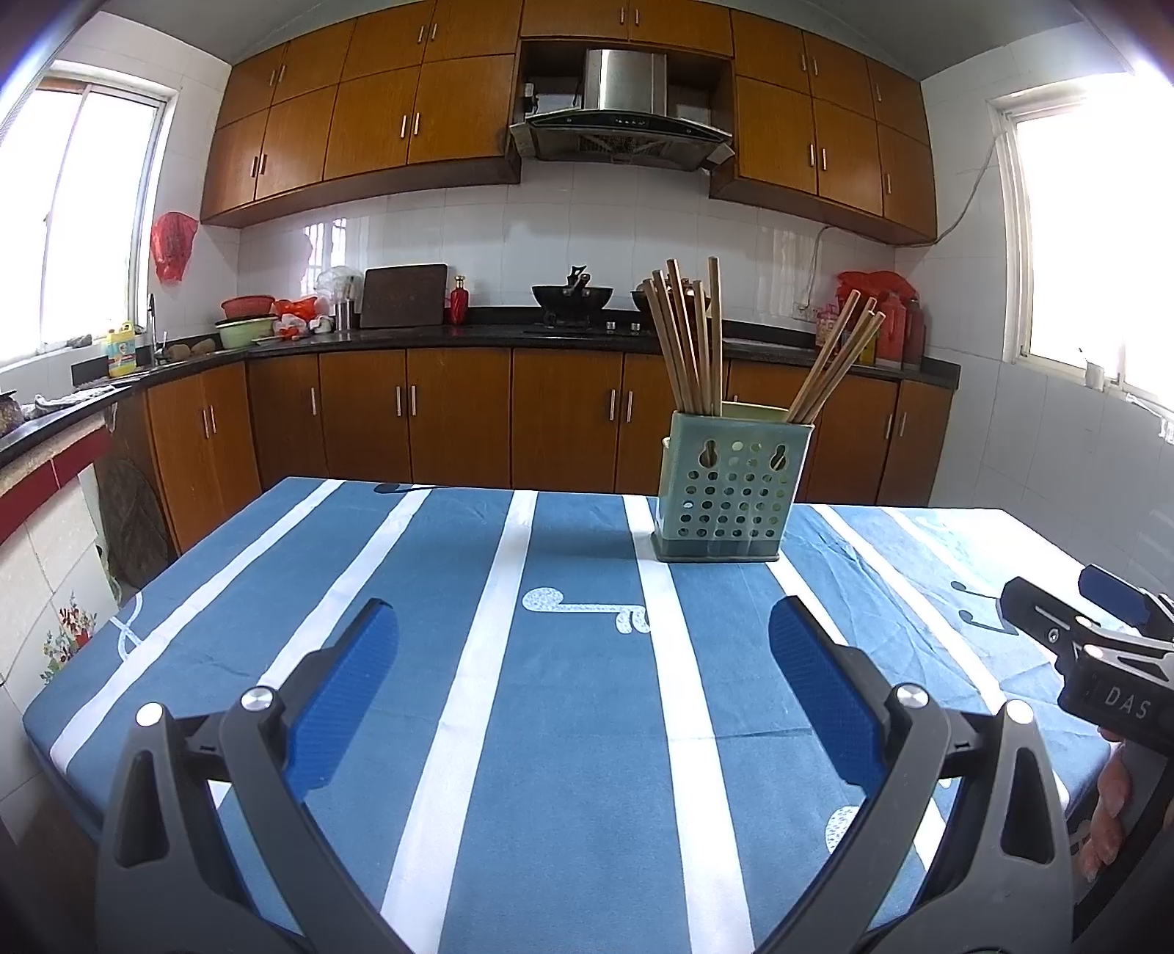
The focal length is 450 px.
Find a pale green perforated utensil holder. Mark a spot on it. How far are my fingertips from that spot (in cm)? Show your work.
Where the fingertips would meet: pixel (584, 596), depth ≈ 13.1 cm
Pale green perforated utensil holder: pixel (731, 472), depth ≈ 38.6 cm
Ahead = object depth - fingertip depth = 38.6 - 13.1 = 25.5 cm
Right of the fingertips ≈ 13.0 cm
Down from the fingertips ≈ -4.1 cm
Distance = √(ahead² + right² + down²) = √(25.5² + 13.0² + (-4.1)²) = 28.9 cm
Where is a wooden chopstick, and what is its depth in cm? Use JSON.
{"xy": [715, 385], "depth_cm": 34.9}
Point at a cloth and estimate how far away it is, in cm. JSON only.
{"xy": [585, 756], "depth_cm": 21.2}
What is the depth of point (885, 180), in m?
1.379
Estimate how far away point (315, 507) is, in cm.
46.3
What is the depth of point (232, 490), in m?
1.403
